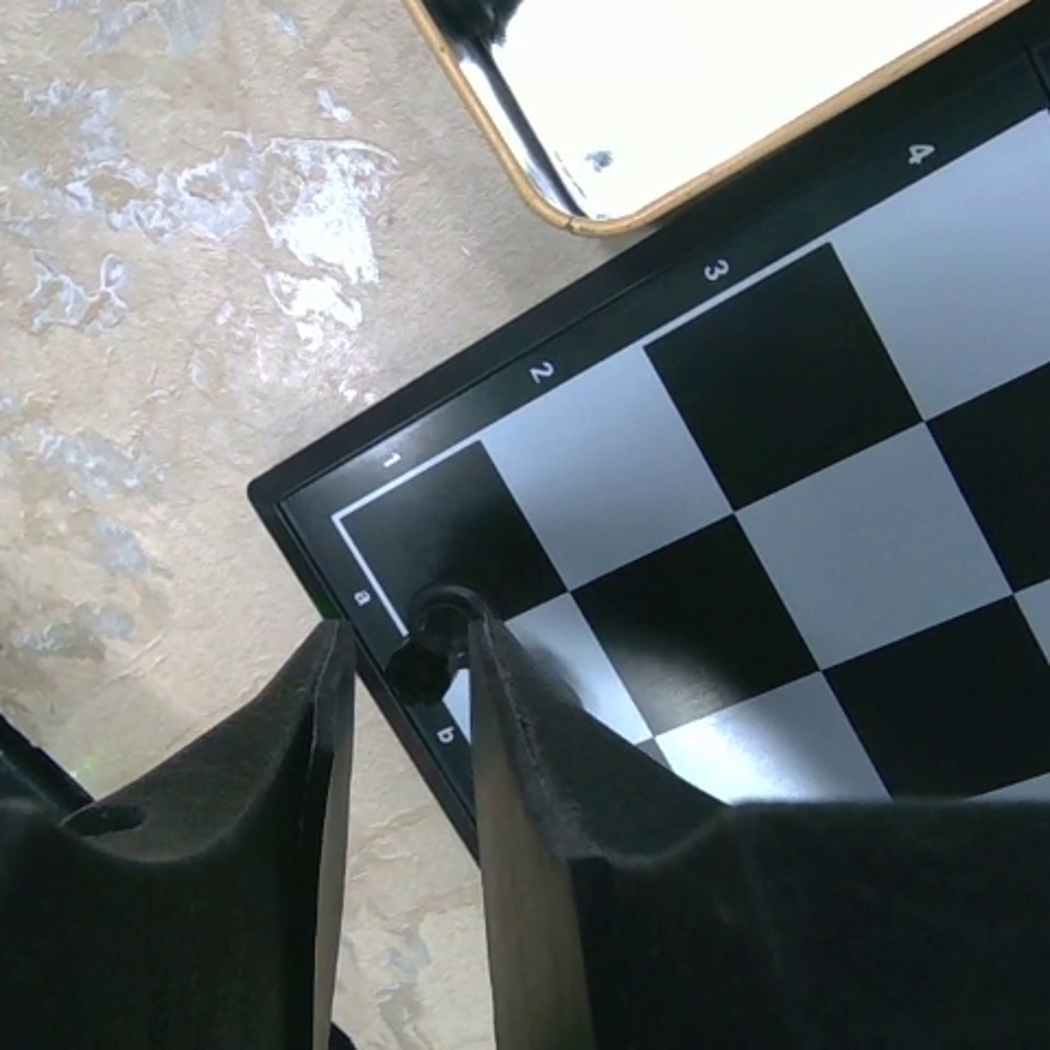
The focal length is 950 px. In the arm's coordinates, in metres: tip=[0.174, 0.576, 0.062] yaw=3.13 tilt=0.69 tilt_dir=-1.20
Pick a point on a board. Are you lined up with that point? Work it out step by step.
Board: at (869, 480)
Going straight down, the gripper lands at: (456, 584)
Gap right in the image ≈ 0.067 m
Gap up in the image ≈ 0.024 m
Image right, in the arm's axes = (cos(yaw), sin(yaw)) = (cos(3.13), sin(3.13)) = (-1.000, 0.012)
Image up, in the arm's axes = (-sin(yaw), cos(yaw)) = (-0.012, -1.000)
Move = gap right × image right + gap up × image up = 0.067 × (-1.000, 0.012) + 0.024 × (-0.012, -1.000) = (-0.067, -0.023) m
New position = tip + move = (0.174, 0.576) + (-0.067, -0.023) = (0.107, 0.553) m
Distance to move = √((-0.067)² + (-0.023)²) = 0.071 m
Lined up (within 0.02 m)? 0.071 ≥ 0.02, so no
